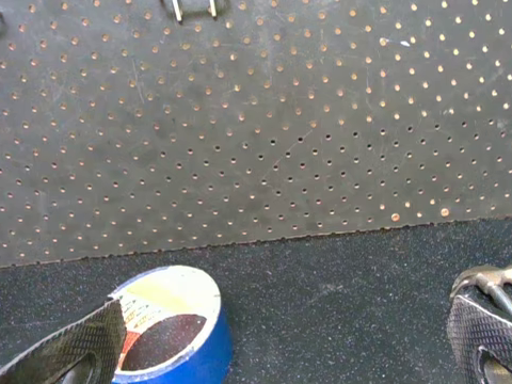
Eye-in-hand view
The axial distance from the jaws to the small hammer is 14 centimeters.
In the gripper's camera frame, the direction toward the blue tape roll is down.
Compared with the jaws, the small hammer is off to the right.
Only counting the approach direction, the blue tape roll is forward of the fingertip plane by 6 centimeters.
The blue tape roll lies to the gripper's left.
